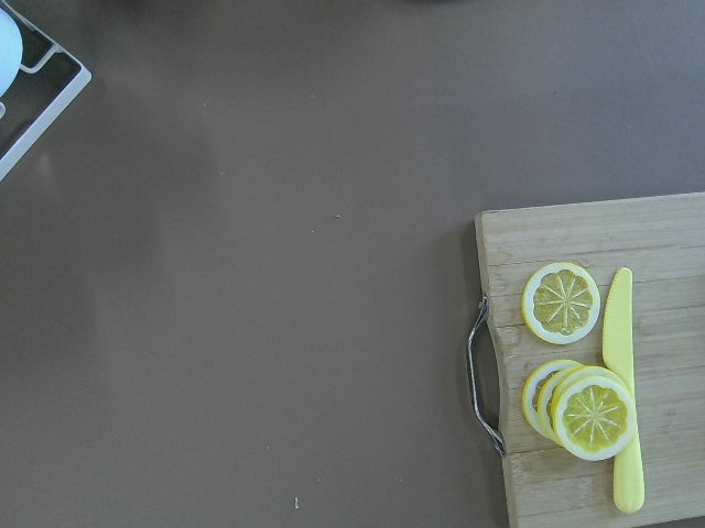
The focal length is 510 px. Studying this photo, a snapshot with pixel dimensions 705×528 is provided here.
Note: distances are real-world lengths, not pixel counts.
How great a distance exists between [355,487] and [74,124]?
33.0 cm

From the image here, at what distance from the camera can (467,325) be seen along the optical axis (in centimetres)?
38.1

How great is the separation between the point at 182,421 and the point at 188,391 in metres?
0.02

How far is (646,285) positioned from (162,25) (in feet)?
1.33

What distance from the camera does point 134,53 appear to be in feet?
1.24

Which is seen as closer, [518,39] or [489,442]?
[489,442]

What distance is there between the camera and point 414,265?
381 millimetres

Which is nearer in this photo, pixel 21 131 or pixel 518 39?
pixel 21 131

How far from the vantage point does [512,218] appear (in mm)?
373

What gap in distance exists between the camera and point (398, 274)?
14.94 inches

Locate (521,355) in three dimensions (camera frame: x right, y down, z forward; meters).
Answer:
(0.120, 0.063, 0.365)

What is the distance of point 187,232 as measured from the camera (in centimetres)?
37.0

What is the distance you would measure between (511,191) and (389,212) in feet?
0.32

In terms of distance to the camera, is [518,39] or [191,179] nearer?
[191,179]

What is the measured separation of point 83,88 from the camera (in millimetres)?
371

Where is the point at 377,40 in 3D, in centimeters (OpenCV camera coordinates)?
(1.9, -17.4, 39.2)

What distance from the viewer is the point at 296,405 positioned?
366 millimetres

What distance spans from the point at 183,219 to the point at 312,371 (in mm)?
144

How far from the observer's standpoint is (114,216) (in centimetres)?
36.6

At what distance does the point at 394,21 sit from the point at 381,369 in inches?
10.44

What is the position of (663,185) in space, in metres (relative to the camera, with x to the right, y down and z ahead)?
(0.244, -0.064, 0.402)
